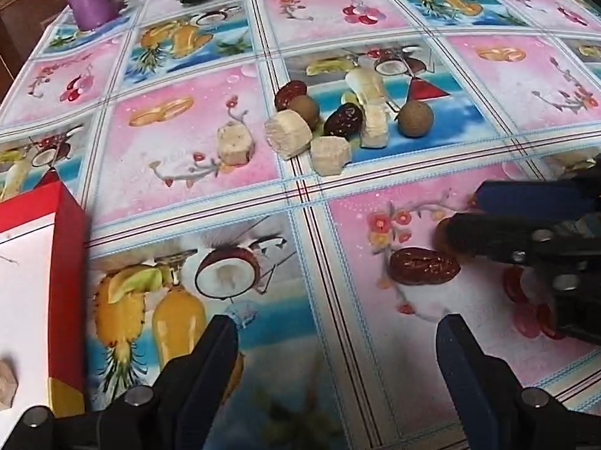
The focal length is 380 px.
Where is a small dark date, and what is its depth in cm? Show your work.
Location: (412, 266)
Opposite edges: (388, 266), (460, 266)
Size in the image = 460 - 388 = 72 px
Real size ≈ 3.4 cm
Distance = focal length × real size / size in the image = 380 × 3.4 / 72 = 17.9 cm
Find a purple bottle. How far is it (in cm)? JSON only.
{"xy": [97, 2], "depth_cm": 34.8}
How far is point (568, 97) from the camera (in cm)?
25.9
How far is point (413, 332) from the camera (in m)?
0.16
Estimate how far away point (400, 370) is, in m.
0.15
